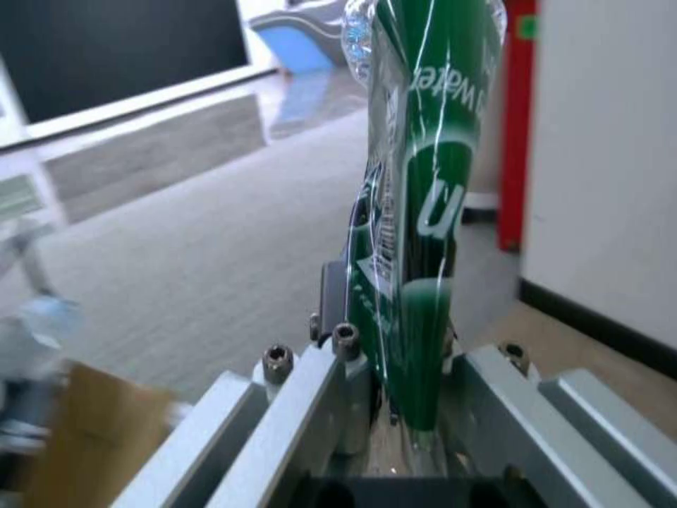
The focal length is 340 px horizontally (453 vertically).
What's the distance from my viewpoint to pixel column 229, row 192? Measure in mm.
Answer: 1960 mm
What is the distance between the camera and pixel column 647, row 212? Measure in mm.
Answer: 617 mm
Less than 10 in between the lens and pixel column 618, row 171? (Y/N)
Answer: N
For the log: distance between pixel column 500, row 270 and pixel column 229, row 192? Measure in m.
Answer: 1.50 m
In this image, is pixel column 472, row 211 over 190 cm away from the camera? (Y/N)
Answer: N
